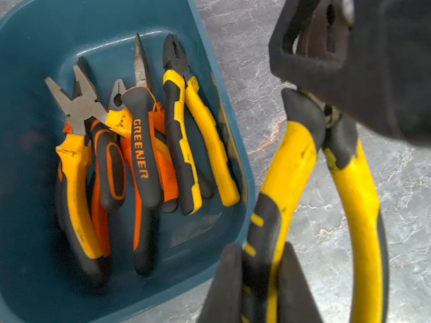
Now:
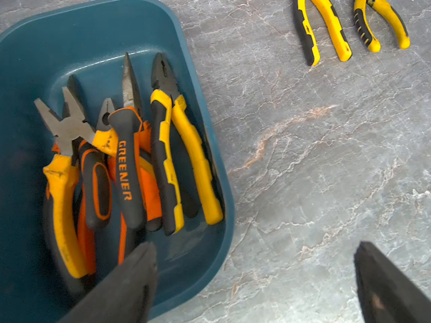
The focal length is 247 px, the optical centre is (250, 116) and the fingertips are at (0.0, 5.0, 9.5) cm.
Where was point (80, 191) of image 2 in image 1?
[93, 173]
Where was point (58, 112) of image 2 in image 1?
[69, 92]
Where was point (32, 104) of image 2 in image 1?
[42, 83]
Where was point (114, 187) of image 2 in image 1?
[128, 168]
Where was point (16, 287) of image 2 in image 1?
[30, 267]
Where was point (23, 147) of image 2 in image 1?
[35, 127]
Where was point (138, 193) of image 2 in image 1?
[155, 171]
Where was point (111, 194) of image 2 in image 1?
[125, 175]
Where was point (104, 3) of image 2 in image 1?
out of view
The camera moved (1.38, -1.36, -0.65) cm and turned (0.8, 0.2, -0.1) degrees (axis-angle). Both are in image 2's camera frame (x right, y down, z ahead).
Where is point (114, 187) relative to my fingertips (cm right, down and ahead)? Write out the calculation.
Same point in image 1: (128, 168)
Lens distortion: small, but non-square pixels can throw off triangulation
Estimated depth ≈ 22.0 cm
Right of the camera ≈ -12.2 cm
Down from the camera ≈ 5.9 cm
From the fingertips = (right, down, depth) - fingertips = (-12.2, 5.9, 22.0) - (0.0, 5.0, 9.5) = (-12.2, 0.9, 12.5) cm
Between the fingers? no
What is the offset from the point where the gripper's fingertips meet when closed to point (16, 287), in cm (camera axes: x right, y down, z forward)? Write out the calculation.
Same point in image 1: (30, 267)
Lens distortion: small
With the camera's turn undone = (30, 267) rotated by (-0.8, -0.2, 0.1) degrees = (26, 272)
Disparity in y = 272 - 287 = -15 px
Pixels from centre = 272 - 116 = 156 px
Depth = (focal length * move down - pixels from centre * move ahead) / disparity = (247 * (-1.36) - 156 * (-0.65)) / (-15) = (-335.92 - (-101.4)) / (-15) = -234.52 / (-15) = 15.6 cm
Right of the camera ≈ -14.9 cm
Down from the camera ≈ 10.1 cm
From the fingertips = (right, down, depth) - fingertips = (-14.9, 10.1, 15.6) - (0.0, 5.0, 9.5) = (-14.9, 5.1, 6.1) cm
Between the fingers? no
